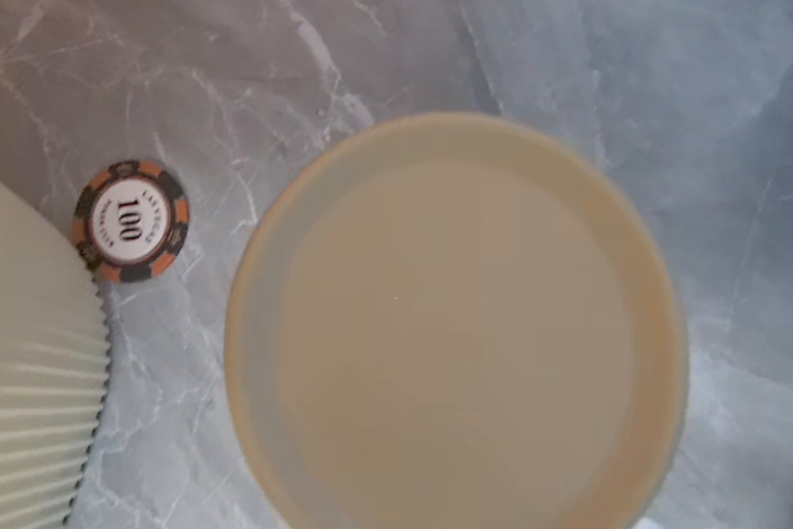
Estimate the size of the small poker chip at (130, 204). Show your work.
Real size ~ 4.0 cm
Opposite edges: (130, 160), (130, 282)
Size in the image = 282 - 160 = 122 px
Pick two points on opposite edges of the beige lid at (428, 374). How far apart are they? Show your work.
Real size ~ 7.9 cm
Opposite edges: (252, 471), (655, 250)
Size in the image = sqrt((655 - 252)**2 + (471 - 250)**2) = 460 px
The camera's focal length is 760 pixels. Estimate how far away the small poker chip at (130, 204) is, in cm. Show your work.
Depth = focal length * real size / size in the image = 760 * 4.0 / 122 = 24.9 cm
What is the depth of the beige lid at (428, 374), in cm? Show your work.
Depth = focal length * real size / size in the image = 760 * 7.9 / 460 = 13.1 cm
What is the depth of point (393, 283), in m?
0.137
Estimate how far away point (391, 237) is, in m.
0.139
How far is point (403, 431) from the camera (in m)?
0.132
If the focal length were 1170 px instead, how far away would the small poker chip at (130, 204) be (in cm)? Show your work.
Depth = focal length * real size / size in the image = 1170 * 4.0 / 122 = 38.4 cm
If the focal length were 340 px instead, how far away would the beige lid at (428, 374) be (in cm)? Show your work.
Depth = focal length * real size / size in the image = 340 * 7.9 / 460 = 5.8 cm
